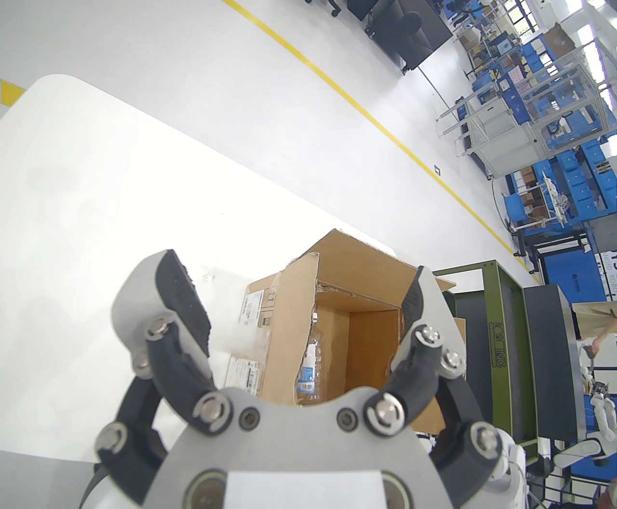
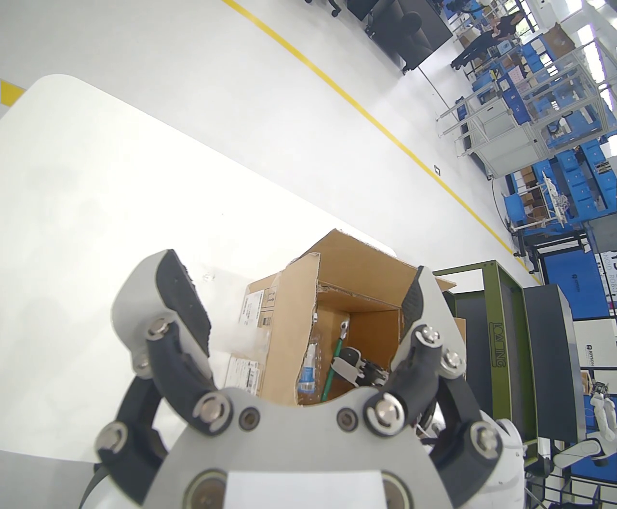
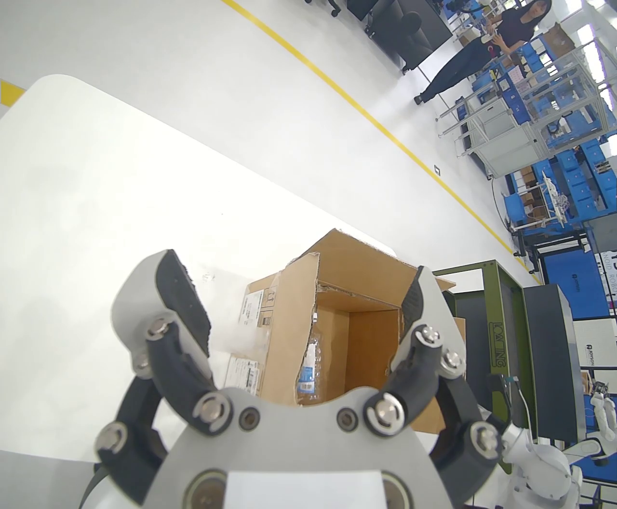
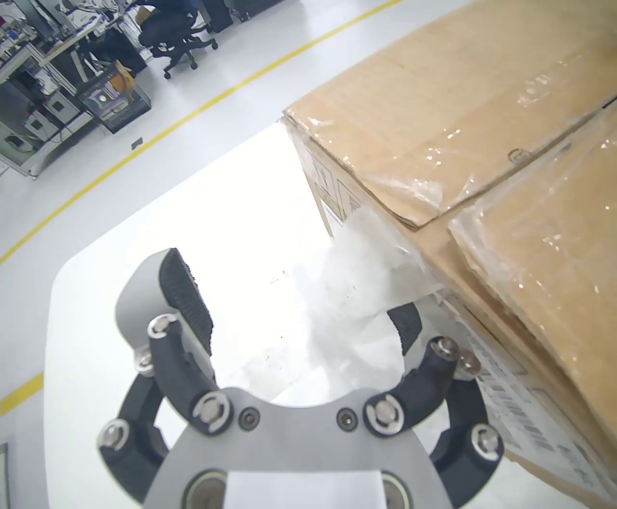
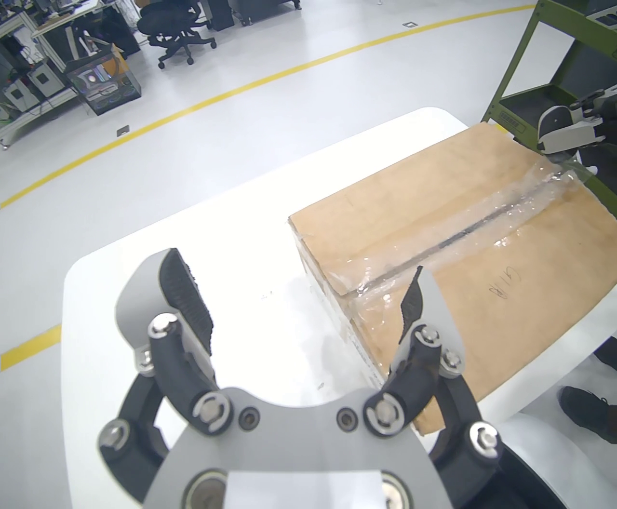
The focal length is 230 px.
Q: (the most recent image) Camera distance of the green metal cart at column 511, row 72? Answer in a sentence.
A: Relative to the camera, the green metal cart at column 511, row 72 sits at a depth of 0.657 m.
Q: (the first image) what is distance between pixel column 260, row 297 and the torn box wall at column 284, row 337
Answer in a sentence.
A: Between pixel column 260, row 297 and the torn box wall at column 284, row 337, the distance is 0.136 m.
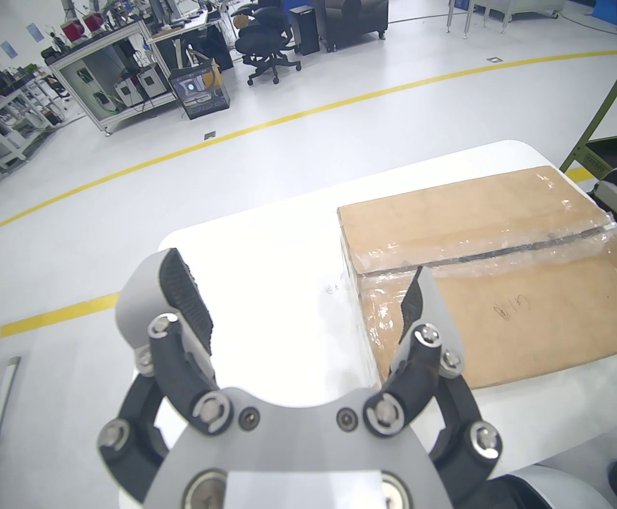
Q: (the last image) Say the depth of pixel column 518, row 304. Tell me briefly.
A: The depth at pixel column 518, row 304 is 0.218 m.
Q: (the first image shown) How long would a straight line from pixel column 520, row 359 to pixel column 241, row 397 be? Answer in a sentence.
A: The distance from pixel column 520, row 359 to pixel column 241, row 397 is 1.356 m.
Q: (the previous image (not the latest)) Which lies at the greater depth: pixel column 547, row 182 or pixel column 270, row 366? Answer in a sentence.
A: Of pixel column 547, row 182 and pixel column 270, row 366, the camera is farther from pixel column 270, row 366.
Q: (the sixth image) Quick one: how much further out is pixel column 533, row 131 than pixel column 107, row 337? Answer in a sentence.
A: Pixel column 533, row 131 is farther from the camera than pixel column 107, row 337 by 0.230 m.
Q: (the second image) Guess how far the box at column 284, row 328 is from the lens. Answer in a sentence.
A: The depth at the box at column 284, row 328 is 0.270 m.
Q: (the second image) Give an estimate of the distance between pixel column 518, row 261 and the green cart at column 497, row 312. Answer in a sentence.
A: Between pixel column 518, row 261 and the green cart at column 497, row 312, the distance is 4.325 m.
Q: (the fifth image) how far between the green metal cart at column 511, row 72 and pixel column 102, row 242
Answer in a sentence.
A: From the green metal cart at column 511, row 72 to pixel column 102, row 242 it is 2.009 m.
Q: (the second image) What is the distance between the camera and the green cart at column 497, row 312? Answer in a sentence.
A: The z-distance from the camera to the green cart at column 497, row 312 is 0.818 m.
